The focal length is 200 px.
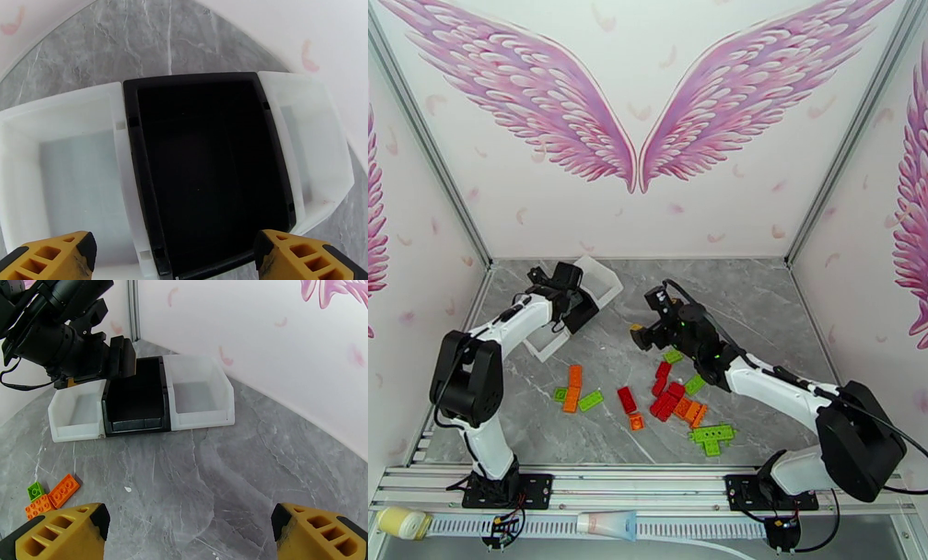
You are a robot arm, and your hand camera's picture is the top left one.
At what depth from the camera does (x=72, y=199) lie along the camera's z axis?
0.592 ft

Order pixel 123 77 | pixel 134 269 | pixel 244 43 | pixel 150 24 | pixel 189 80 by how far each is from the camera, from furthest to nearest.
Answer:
pixel 244 43
pixel 150 24
pixel 123 77
pixel 134 269
pixel 189 80

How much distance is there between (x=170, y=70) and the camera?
24.3cm

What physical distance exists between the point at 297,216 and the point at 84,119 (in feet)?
0.689

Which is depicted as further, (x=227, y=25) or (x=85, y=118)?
(x=227, y=25)

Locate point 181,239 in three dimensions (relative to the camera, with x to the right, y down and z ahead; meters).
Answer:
(-0.001, 0.103, 0.191)

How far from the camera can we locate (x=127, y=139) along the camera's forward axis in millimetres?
131

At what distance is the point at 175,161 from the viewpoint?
212mm

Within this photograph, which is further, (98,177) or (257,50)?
(257,50)

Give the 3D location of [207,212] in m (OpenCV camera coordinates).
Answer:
(0.026, 0.078, 0.204)

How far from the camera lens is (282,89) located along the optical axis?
18.9 centimetres

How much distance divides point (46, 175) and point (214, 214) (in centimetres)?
19.2

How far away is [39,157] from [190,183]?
17.5cm

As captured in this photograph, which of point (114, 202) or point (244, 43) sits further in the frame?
point (244, 43)

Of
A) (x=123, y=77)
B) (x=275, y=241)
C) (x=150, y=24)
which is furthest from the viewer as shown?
(x=150, y=24)

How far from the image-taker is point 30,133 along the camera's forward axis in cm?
16.1

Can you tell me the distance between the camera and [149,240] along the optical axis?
11.6cm

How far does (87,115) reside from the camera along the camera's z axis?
0.165 metres

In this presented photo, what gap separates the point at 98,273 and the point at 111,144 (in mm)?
146

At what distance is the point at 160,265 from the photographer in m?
0.112

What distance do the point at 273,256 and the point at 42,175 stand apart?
22.6cm

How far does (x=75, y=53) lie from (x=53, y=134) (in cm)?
11.8

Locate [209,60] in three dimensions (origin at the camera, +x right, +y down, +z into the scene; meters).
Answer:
(0.036, -0.109, 0.259)
